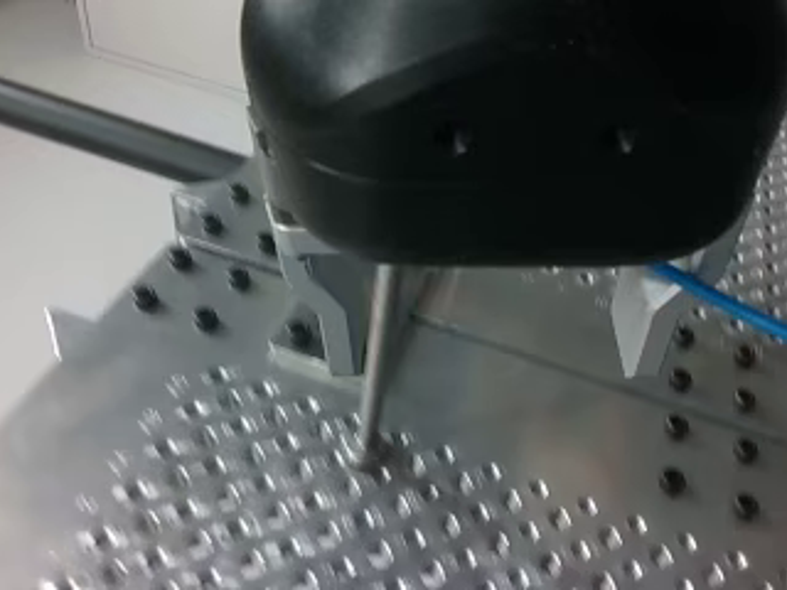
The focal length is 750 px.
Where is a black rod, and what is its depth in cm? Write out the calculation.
Position in the image: (104, 133)
Edge pixels: (63, 143), (75, 104)
Size in the image = √((75 - 63)² + (143 - 104)²) = 41 px
Real size ≈ 2.7 cm
Depth = focal length × real size / size in the image = 750 × 2.7 / 41 = 49.4 cm
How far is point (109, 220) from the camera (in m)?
1.439
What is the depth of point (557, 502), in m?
0.297
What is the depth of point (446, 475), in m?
0.298
